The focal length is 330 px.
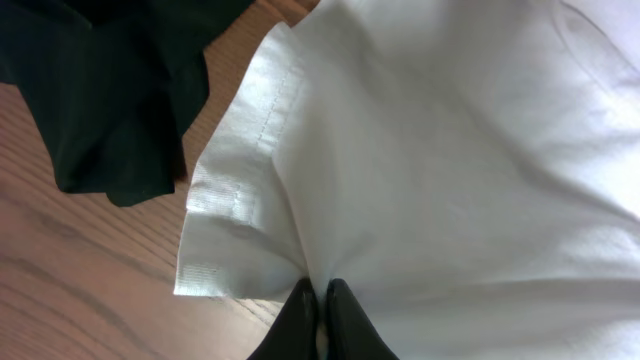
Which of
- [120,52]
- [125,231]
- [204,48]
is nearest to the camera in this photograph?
[120,52]

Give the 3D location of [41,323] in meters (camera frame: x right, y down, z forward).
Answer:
(-0.208, 0.106, 0.238)

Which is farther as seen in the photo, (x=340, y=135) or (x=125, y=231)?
(x=125, y=231)

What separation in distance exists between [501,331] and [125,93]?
0.245 m

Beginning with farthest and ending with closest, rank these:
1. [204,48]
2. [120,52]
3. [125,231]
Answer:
[125,231], [204,48], [120,52]

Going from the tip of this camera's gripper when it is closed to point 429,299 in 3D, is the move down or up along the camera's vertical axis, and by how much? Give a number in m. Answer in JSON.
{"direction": "down", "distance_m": 0.032}

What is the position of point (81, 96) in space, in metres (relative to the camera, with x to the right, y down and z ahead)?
(-0.123, -0.043, 0.164)

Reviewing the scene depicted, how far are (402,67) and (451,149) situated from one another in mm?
54

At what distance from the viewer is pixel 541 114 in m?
0.178

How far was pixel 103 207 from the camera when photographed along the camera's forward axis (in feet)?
0.714

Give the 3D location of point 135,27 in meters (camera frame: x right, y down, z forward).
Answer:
(-0.100, -0.082, 0.173)

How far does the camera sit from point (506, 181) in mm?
184

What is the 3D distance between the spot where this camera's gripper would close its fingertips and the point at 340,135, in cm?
10.1

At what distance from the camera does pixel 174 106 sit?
0.196 metres

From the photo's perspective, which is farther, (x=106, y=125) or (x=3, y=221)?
(x=3, y=221)

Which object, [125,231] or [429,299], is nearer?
[429,299]

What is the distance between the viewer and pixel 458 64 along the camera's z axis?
0.177 metres

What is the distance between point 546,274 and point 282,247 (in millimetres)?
152

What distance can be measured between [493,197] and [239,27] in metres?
0.177

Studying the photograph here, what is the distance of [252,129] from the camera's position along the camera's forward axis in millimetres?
182

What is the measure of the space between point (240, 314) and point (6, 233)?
0.575 ft

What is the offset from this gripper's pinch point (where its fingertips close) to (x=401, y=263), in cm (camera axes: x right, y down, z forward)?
(4.5, 1.2, 8.4)

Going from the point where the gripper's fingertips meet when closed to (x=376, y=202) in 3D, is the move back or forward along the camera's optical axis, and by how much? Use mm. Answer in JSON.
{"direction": "forward", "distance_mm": 83}

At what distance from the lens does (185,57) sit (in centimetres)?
18.6

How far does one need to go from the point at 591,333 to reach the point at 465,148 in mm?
129

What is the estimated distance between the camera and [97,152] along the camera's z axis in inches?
6.91

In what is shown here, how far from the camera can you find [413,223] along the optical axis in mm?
181
